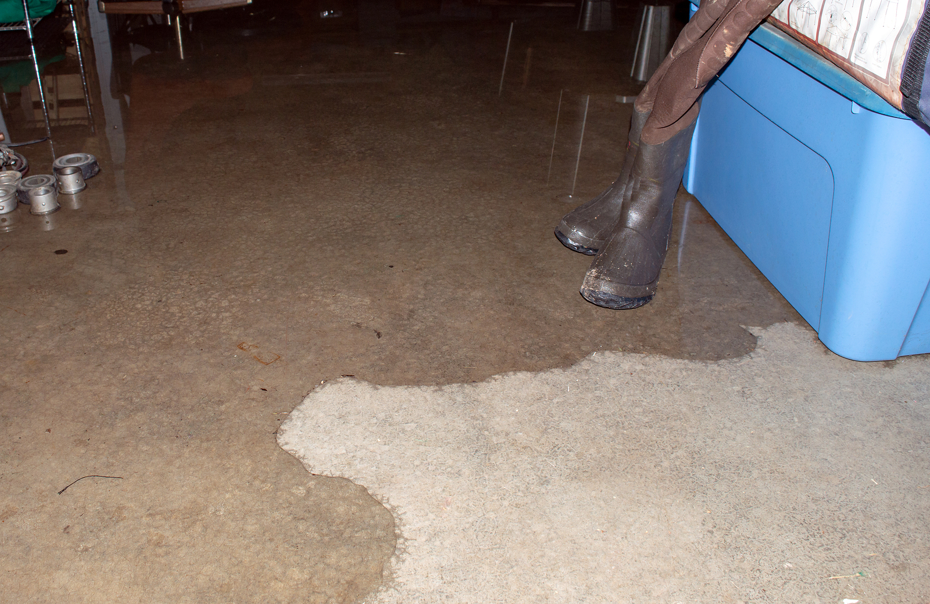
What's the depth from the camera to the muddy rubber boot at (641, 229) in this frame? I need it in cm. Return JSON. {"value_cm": 177.5}
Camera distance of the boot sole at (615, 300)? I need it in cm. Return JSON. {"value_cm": 172.0}
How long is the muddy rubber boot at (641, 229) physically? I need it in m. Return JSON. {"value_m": 0.366}
